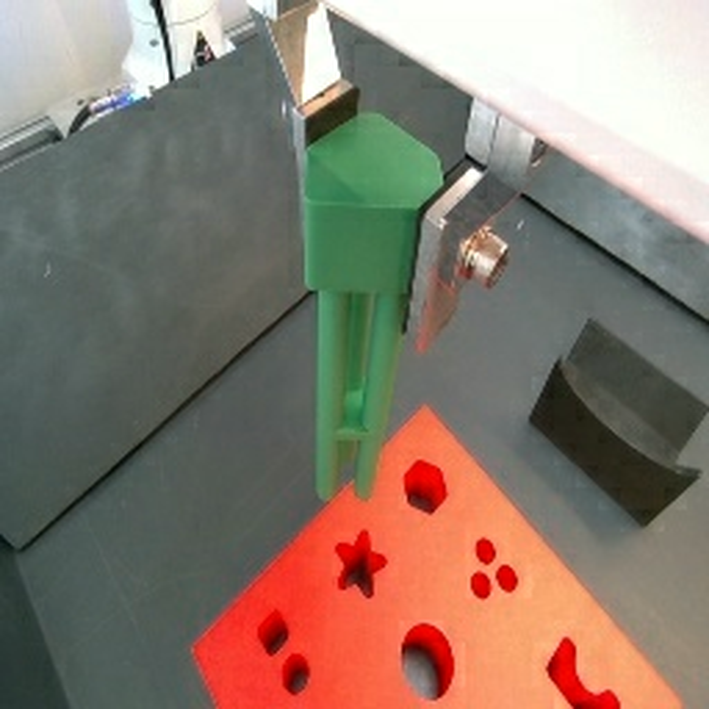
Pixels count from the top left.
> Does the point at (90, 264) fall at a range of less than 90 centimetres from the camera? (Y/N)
Y
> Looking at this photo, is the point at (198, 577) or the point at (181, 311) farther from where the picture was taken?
That would be the point at (181, 311).
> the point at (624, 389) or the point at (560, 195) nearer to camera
The point at (624, 389).
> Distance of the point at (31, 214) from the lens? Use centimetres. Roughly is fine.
The point at (31, 214) sits about 34 centimetres away.
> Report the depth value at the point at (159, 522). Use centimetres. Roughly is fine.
The depth is 38 centimetres.
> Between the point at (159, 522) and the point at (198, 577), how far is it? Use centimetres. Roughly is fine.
Roughly 5 centimetres in a straight line.
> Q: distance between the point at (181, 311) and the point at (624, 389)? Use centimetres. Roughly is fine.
About 45 centimetres.
